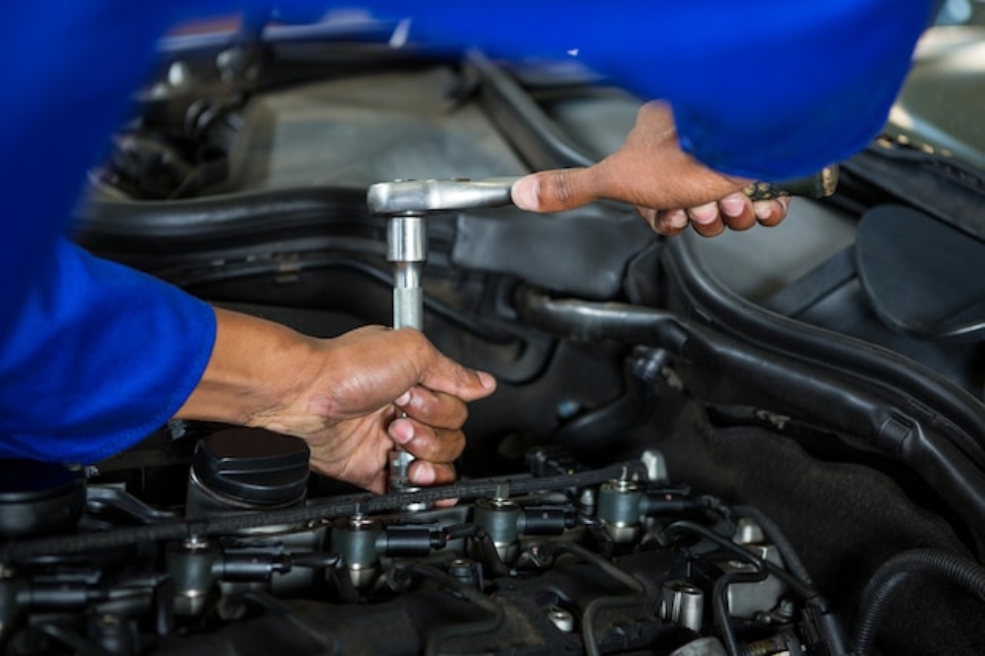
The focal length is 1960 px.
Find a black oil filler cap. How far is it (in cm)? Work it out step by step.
Position in the image: (252, 466)
Edges: (192, 456), (309, 474)
Span in pixels = √((309 − 192)² + (474 − 456)²) = 118 px
Real span ≈ 6.2 cm
Depth = focal length × real span ÷ span in pixels = 1960 × 6.2 ÷ 118 = 103.0 cm
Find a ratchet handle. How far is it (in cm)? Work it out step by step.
Position in the image: (499, 194)
Edges: (367, 199), (834, 184)
Span in pixels = √((834 − 367)² + (199 − 184)²) = 467 px
Real span ≈ 25.6 cm
Depth = focal length × real span ÷ span in pixels = 1960 × 25.6 ÷ 467 = 107.4 cm
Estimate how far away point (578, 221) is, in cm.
129.0
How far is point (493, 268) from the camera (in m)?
1.30
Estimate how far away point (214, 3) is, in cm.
72.4
